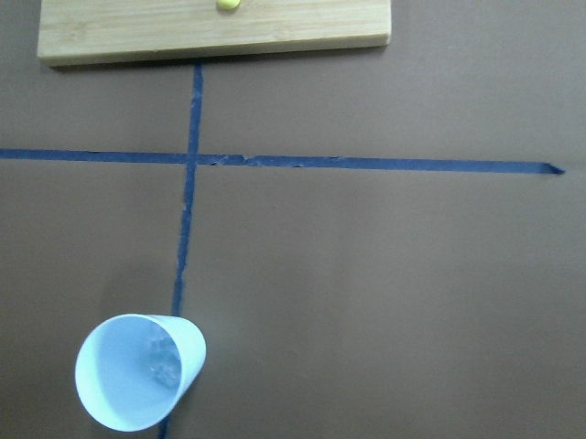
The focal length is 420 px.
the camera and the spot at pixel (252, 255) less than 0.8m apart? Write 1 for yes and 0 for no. 1
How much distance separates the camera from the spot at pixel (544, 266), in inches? 13.6in
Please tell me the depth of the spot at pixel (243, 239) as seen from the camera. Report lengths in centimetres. 37.3cm
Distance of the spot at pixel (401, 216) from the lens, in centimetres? 36.1cm
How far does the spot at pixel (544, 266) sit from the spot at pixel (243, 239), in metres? 0.252m
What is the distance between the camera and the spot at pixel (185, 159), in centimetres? 38.7cm
